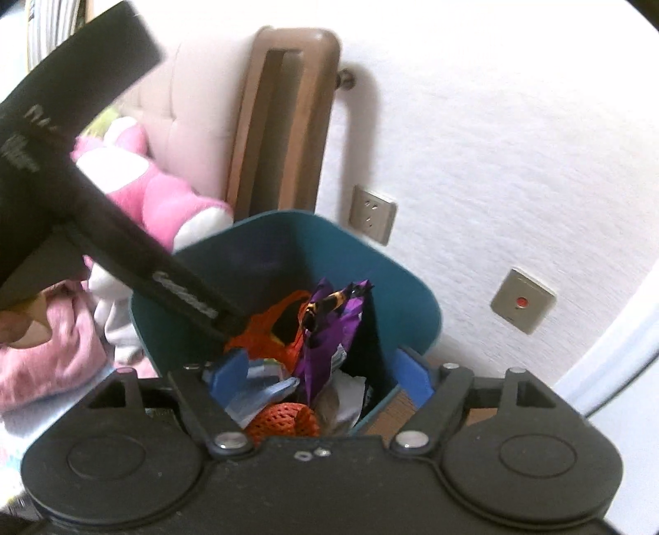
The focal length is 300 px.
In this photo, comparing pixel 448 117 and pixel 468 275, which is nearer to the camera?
pixel 448 117

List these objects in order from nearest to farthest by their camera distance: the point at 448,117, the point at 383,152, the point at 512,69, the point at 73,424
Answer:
the point at 73,424 → the point at 512,69 → the point at 448,117 → the point at 383,152

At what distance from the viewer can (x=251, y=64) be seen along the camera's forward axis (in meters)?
0.450

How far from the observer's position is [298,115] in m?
0.430

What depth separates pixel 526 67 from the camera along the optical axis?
0.262m

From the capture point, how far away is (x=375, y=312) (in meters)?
0.365

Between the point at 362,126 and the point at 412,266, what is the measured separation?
272 millimetres

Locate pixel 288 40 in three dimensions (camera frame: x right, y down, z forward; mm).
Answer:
(-43, -383, 384)

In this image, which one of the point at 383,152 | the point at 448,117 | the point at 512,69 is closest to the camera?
the point at 512,69

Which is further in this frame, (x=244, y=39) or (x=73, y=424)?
(x=244, y=39)

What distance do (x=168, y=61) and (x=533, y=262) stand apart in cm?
91.3

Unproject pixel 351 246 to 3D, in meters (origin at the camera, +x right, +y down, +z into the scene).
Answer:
(0.042, -0.037, 0.361)

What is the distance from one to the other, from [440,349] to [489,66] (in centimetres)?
53.0

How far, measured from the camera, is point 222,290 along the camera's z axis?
35.2cm

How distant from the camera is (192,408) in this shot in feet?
0.223

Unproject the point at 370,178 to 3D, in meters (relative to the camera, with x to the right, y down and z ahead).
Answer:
(0.099, -0.180, 0.531)

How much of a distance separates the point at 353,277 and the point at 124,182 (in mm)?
530

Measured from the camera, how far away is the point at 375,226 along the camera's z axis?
576 millimetres

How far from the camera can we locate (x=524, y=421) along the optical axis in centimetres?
5.4

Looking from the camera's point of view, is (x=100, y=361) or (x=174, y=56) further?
(x=174, y=56)

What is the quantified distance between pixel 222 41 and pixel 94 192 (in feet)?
1.862

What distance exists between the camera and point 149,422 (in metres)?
0.057

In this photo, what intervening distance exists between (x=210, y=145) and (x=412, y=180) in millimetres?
409
